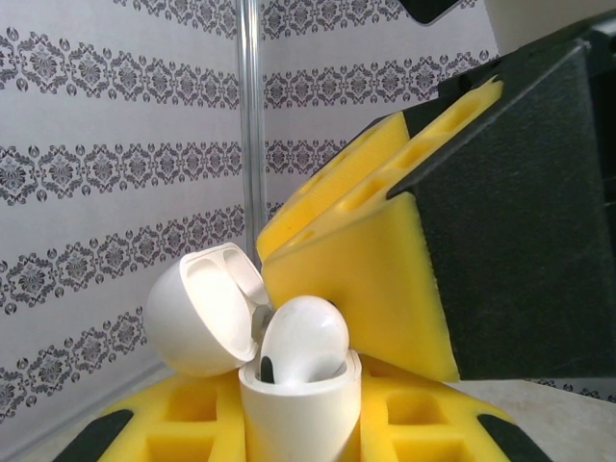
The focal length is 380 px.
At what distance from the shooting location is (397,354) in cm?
6.8

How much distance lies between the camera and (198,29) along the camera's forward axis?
0.678 m

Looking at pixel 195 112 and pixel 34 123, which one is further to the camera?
pixel 195 112

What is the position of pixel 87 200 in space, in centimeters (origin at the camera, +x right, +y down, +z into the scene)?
(-30.7, -4.8, 53.8)

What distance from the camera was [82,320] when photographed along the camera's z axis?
0.549 meters

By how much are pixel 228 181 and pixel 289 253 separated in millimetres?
737

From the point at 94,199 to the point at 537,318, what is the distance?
596 mm

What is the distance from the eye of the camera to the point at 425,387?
2.79 inches

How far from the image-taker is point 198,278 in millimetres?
71

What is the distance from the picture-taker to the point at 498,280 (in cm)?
6.1

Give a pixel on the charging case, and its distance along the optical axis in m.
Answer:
(298,409), 0.057 m

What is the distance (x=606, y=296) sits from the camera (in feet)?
0.210

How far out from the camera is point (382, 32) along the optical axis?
650 mm

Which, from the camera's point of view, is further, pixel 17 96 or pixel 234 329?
pixel 17 96

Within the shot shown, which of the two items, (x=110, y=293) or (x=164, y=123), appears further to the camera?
(x=164, y=123)

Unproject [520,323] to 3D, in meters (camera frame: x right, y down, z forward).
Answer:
(0.037, 0.015, 0.063)

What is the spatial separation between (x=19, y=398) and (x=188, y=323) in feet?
1.912

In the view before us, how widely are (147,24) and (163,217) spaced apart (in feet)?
1.009
